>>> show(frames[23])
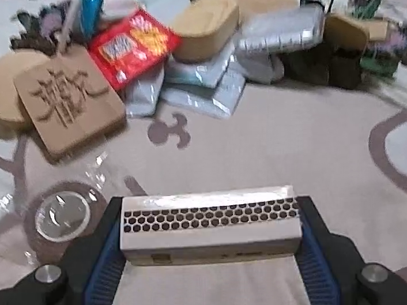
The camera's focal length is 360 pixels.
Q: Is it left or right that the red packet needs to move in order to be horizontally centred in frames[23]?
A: right
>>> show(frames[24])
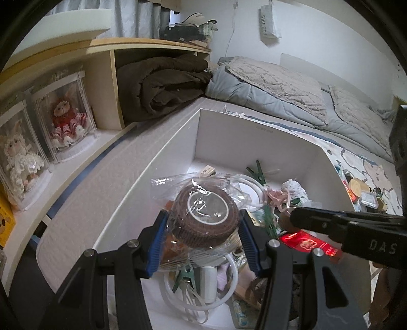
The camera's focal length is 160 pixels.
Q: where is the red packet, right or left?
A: right
